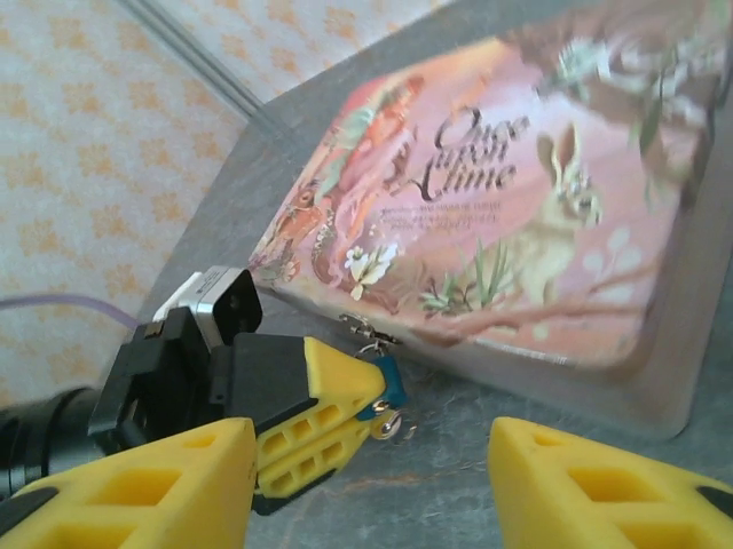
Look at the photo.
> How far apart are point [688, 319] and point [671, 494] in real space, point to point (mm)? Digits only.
115
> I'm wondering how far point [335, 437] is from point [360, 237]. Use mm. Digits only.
101
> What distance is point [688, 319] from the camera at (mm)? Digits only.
154
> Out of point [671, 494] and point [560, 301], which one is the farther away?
point [560, 301]
